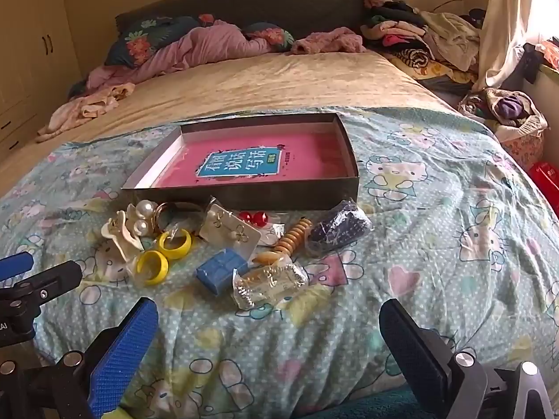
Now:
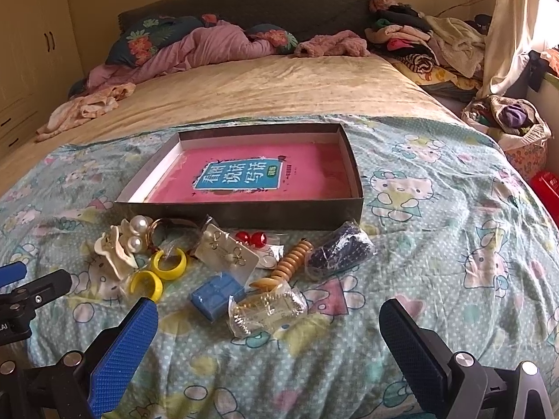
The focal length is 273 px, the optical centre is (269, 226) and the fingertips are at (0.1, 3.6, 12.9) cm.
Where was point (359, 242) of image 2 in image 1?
[356, 218]
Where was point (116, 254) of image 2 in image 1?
[122, 237]
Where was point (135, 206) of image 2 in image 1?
[140, 192]
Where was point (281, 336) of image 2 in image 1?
[284, 306]
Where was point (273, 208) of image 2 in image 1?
[273, 189]
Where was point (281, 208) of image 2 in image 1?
[281, 188]
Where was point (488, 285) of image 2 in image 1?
[484, 258]
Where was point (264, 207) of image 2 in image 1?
[265, 188]
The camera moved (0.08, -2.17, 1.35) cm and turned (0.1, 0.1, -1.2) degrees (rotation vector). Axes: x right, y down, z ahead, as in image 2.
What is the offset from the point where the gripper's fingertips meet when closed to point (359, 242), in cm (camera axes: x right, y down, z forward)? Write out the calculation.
In image 1: (356, 218)
Lens distortion: small
With the camera's turn undone = (356, 218) rotated by (-0.1, -0.1, 1.2) degrees = (356, 220)
Disparity in y = 220 - 242 = -22 px
Pixels from centre = 220 - 226 = -6 px
Depth = (focal length · move down - pixels from centre · move ahead) / disparity = (273 · (-2.17) - (-6) · 1.35) / (-22) = (-592.41 - (-8.1)) / (-22) = -584.31 / (-22) = 26.6 cm
Right of the camera ≈ 9.1 cm
Down from the camera ≈ 1.6 cm
From the fingertips = (right, down, depth) - fingertips = (9.1, 1.6, 26.6) - (0.1, 3.6, 12.9) = (9.0, -2.0, 13.7) cm
Between the fingers? no
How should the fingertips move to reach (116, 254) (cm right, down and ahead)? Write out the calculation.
In image 1: (122, 237)
Lens distortion: too large to triangulate
Estimated depth ≈ 27.4 cm
Right of the camera ≈ -17.4 cm
Down from the camera ≈ 3.3 cm
From the fingertips = (right, down, depth) - fingertips = (-17.4, 3.3, 27.4) - (0.1, 3.6, 12.9) = (-17.5, -0.3, 14.5) cm
Between the fingers? no
